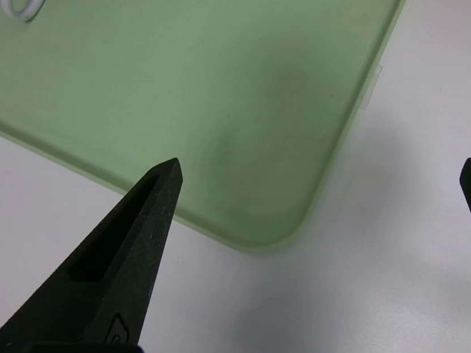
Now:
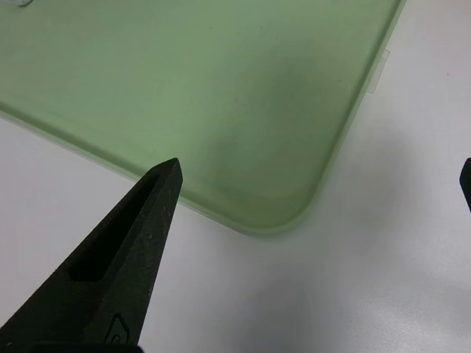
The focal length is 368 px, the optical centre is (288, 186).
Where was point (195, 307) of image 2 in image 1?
[189, 324]
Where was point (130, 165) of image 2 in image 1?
[119, 180]
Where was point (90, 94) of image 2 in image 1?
[81, 109]
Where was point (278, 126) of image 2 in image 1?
[270, 142]
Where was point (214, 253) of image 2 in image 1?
[207, 270]
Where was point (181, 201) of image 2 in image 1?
[174, 218]
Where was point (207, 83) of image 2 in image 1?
[199, 98]
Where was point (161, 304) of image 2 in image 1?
[156, 320]
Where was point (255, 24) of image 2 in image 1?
[247, 37]
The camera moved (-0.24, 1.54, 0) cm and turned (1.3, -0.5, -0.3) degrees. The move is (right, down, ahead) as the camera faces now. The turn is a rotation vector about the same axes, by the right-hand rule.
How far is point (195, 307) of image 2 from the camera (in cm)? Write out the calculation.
In image 1: (189, 324)
Lens distortion: small
Corrected for the turn = (189, 324) rotated by (-1.3, 0.5, 0.3) degrees = (191, 333)
Parallax in y = 333 − 307 = 26 px
Pixels from centre = 333 − 186 = 147 px
Depth = (focal length × move down − pixels from centre × move ahead) ÷ parallax = (368 × 1.54 − 147 × 0) ÷ 26 = (566.72 − 0) ÷ 26 = 566.72 ÷ 26 = 21.8 cm
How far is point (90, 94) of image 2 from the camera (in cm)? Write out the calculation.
In image 1: (81, 109)
Lens distortion: small
Corrected for the turn = (81, 109) rotated by (-1.3, 0.5, 0.3) degrees = (87, 117)
Parallax in y = 117 − 94 = 23 px
Pixels from centre = 117 − 186 = -69 px
Depth = (focal length × move down − pixels from centre × move ahead) ÷ parallax = (368 × 1.54 − (-69) × 0) ÷ 23 = (566.72 − 0) ÷ 23 = 566.72 ÷ 23 = 24.6 cm
